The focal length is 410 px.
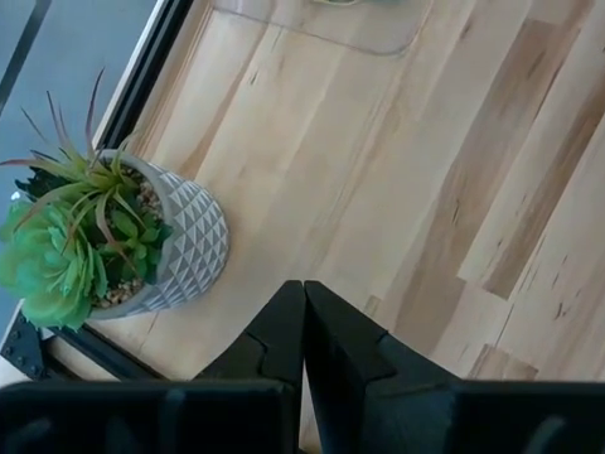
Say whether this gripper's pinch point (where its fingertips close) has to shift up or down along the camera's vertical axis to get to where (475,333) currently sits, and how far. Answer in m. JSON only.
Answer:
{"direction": "down", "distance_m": 0.070}

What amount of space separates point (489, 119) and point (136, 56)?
0.37 m

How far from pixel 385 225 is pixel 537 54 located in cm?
19.5

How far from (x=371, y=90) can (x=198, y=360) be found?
31.5 cm

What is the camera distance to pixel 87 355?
42.2cm

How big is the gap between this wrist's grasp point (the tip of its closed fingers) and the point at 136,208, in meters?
0.22

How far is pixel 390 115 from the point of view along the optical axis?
38.9cm

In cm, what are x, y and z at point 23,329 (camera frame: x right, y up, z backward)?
(-31.8, -11.7, -43.7)

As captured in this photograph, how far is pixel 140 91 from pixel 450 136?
0.33 meters

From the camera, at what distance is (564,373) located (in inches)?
13.38

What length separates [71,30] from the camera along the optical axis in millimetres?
1709

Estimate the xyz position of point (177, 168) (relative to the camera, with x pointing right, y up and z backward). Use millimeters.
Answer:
(-135, 63, -431)

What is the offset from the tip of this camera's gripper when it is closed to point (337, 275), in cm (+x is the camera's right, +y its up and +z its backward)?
(3.0, -2.5, -27.5)

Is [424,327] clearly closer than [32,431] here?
No

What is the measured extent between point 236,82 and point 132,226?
0.711 ft

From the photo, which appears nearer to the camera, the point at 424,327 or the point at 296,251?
the point at 424,327

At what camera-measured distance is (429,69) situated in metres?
0.39

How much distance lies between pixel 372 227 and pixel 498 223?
10.5 centimetres

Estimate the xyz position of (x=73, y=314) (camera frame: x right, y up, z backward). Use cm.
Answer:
(-16.4, -6.3, -28.0)

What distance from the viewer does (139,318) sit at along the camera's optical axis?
0.42 m

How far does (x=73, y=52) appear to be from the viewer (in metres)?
1.70

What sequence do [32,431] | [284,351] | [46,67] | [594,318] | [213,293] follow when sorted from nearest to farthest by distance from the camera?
[32,431]
[284,351]
[594,318]
[213,293]
[46,67]

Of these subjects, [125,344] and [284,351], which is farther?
[125,344]

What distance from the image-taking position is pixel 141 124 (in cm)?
44.4

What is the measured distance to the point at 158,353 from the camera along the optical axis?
16.37 inches

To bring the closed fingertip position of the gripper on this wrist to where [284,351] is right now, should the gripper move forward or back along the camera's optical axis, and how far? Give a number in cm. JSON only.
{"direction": "back", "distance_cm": 4.2}

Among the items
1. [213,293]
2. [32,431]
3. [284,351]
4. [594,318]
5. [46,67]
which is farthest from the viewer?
[46,67]
